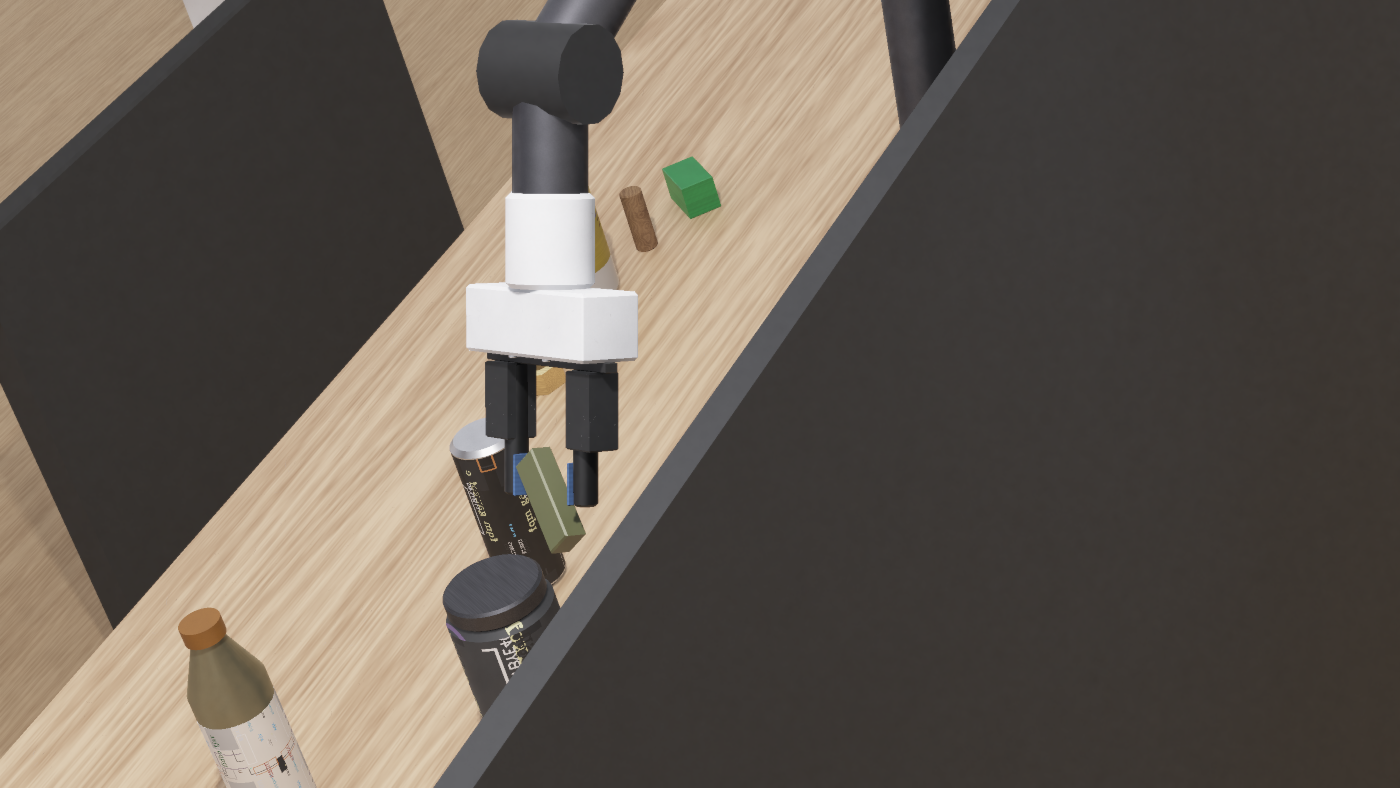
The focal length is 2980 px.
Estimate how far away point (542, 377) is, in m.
2.50
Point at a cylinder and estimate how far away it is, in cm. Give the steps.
Pixel: (638, 218)
Endpoints: (628, 187), (648, 250)
Size in the image = √((648 - 628)² + (250 - 187)²) = 66 px
Physical size ≈ 6.2 cm
Distance from the camera = focal length × physical size / size in the image = 2980 × 6.2 / 66 = 279.9 cm
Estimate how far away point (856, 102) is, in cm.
282.3
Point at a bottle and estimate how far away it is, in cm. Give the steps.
Pixel: (239, 709)
Endpoints: (198, 724), (274, 691)
Size in the image = √((274 - 198)² + (724 - 691)²) = 83 px
Physical size ≈ 5.6 cm
Distance from the camera = focal length × physical size / size in the image = 2980 × 5.6 / 83 = 201.1 cm
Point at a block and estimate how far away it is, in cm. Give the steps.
Pixel: (550, 500)
Endpoints: (530, 450), (571, 549)
Size in the image = √((571 - 530)² + (549 - 450)²) = 107 px
Physical size ≈ 6.4 cm
Distance from the camera = focal length × physical size / size in the image = 2980 × 6.4 / 107 = 178.2 cm
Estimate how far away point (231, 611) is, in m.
2.35
